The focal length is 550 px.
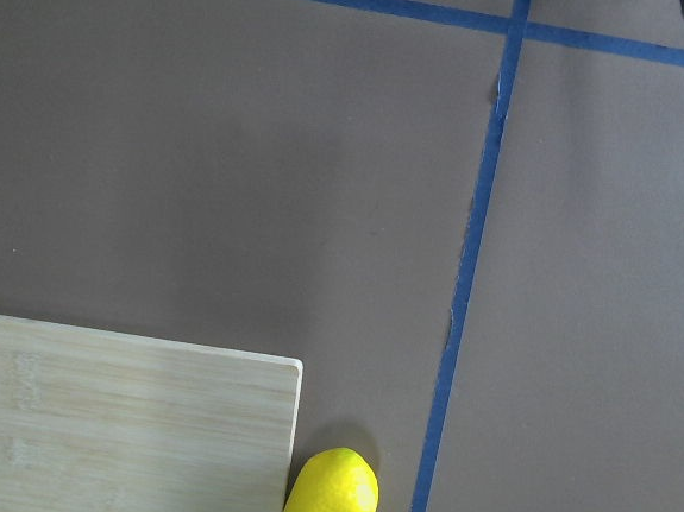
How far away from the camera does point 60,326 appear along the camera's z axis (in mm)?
353

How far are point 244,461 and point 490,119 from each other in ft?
0.870

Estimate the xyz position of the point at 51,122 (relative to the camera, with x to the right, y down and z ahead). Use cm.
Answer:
(-18.5, -8.5, 35.6)

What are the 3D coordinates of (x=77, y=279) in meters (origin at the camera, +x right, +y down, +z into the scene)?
(-0.172, 0.016, 0.362)

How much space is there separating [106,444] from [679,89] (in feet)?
1.381

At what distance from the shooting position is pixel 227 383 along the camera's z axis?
347 millimetres

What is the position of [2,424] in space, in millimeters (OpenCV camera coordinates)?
(-216, 108, 354)

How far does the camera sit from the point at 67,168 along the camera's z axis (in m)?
0.358

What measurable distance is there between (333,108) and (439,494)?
0.259 metres

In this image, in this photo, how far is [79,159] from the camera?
357 mm

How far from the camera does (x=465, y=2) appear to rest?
33.6 cm

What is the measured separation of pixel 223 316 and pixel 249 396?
54 millimetres

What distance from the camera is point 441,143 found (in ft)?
1.122

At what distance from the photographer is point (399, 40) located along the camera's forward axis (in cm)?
33.9

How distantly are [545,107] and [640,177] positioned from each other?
7.4 cm

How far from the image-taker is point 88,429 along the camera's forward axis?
352mm

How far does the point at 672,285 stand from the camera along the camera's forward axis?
0.341 meters

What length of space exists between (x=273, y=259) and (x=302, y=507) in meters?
0.151
